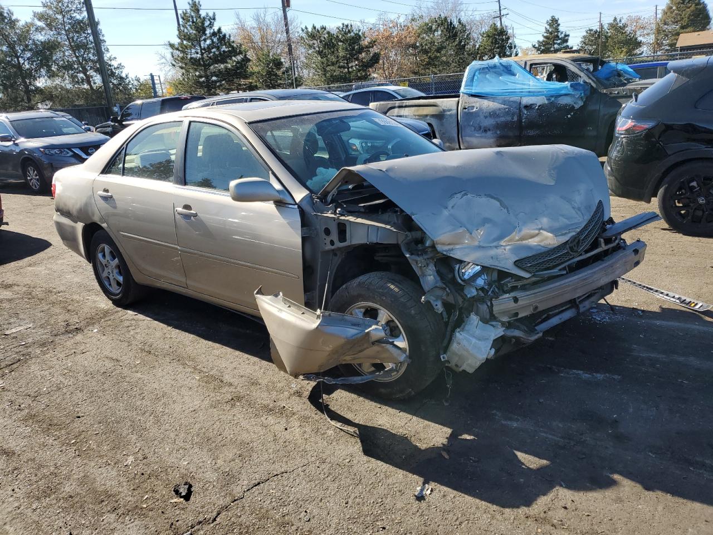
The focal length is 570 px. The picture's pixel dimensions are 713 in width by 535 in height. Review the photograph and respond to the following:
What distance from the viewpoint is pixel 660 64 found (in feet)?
82.1

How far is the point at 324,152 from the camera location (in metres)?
4.20

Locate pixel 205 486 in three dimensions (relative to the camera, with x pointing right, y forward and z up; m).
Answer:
(-0.79, 3.00, -1.14)

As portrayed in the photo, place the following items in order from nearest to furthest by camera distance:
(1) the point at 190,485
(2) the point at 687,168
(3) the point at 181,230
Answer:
(1) the point at 190,485 → (3) the point at 181,230 → (2) the point at 687,168

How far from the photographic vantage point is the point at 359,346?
3.12 m

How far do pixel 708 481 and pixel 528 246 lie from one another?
142 cm

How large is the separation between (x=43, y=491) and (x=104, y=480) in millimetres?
316

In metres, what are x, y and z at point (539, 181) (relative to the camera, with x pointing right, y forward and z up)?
(1.14, 3.59, 0.54)

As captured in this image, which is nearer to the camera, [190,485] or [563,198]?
[190,485]

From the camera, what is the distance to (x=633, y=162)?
21.3ft

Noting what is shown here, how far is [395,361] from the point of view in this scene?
3.18m

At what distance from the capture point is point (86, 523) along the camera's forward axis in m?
2.82

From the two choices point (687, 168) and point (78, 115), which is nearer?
point (687, 168)

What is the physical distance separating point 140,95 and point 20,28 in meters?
10.6

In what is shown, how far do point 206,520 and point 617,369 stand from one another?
2665 mm

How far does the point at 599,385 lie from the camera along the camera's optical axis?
3564 mm

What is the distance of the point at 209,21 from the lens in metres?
37.2

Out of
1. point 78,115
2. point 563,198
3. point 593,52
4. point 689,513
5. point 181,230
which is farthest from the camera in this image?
point 593,52

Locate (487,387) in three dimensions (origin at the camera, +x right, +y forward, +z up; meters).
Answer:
(0.84, 3.67, -0.76)

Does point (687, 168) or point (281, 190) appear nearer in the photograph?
point (281, 190)

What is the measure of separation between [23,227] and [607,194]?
9091 millimetres

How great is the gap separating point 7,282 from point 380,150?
4.90 metres

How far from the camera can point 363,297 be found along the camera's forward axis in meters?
3.45
